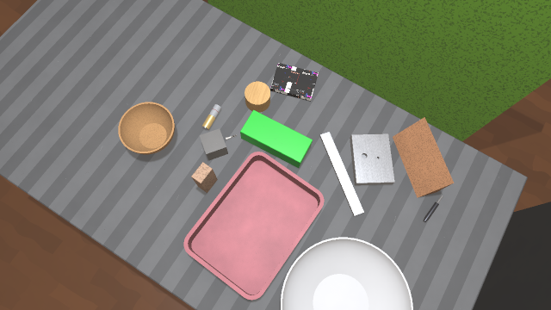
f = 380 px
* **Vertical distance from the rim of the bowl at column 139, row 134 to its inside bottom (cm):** 4 centimeters
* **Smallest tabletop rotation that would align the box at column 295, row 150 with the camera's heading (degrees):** 66°
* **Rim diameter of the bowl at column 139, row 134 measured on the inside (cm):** 9 centimeters
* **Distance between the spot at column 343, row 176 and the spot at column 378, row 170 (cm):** 6 centimeters
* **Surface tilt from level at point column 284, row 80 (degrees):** 0°
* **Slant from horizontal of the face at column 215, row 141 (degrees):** 0°
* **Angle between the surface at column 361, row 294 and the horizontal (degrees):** 0°
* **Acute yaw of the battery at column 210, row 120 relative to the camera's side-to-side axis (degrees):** 64°
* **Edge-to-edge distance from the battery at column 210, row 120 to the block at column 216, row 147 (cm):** 2 centimeters
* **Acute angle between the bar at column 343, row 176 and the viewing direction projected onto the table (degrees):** 24°
